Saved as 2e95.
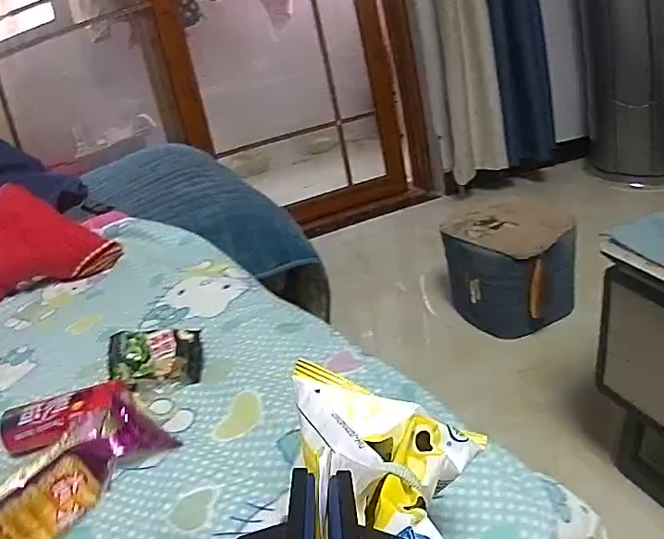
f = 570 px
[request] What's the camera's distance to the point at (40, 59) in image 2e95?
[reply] about 1.62 metres
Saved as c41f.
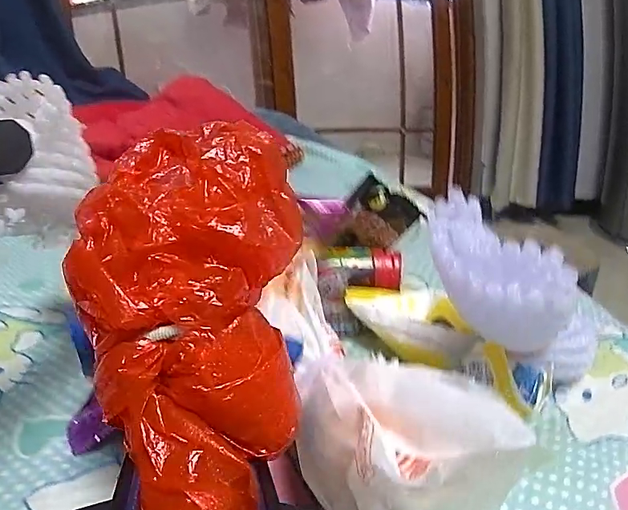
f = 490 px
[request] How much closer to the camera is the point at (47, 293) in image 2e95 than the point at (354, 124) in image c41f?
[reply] 1.50 metres
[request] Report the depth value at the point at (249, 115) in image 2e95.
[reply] about 2.01 metres
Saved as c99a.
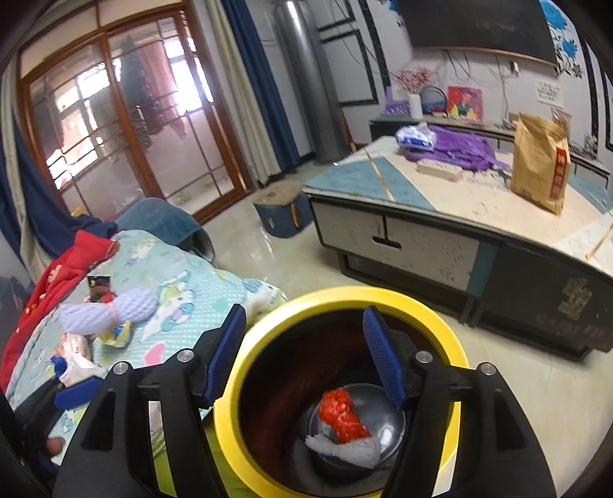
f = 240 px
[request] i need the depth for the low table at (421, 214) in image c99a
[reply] about 0.55 metres
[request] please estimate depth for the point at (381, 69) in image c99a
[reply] about 1.56 metres
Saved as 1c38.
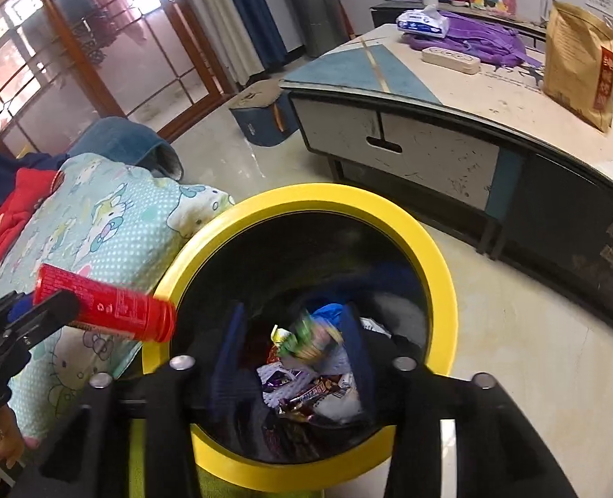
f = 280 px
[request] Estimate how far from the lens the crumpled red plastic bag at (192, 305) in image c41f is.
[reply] about 0.10 metres
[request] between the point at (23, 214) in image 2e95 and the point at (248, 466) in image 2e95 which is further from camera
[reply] the point at (23, 214) in image 2e95
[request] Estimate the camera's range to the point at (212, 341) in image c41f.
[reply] about 0.10 metres
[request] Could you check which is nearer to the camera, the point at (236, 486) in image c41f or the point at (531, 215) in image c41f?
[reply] the point at (236, 486) in image c41f
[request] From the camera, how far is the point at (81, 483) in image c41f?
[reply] about 0.18 metres
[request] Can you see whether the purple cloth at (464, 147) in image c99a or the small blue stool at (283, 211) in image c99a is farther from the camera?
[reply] the small blue stool
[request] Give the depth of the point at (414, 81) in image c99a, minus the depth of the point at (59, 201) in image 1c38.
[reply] 0.95 metres
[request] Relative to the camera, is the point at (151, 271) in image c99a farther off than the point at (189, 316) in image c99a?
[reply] yes
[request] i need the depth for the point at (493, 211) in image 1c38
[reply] about 0.55 metres
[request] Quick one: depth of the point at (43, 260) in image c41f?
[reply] about 0.39 metres
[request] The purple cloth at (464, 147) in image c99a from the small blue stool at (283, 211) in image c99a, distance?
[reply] about 0.95 metres
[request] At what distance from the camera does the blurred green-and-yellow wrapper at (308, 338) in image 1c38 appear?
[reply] about 0.36 metres
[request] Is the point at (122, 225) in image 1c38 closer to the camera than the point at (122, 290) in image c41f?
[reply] no
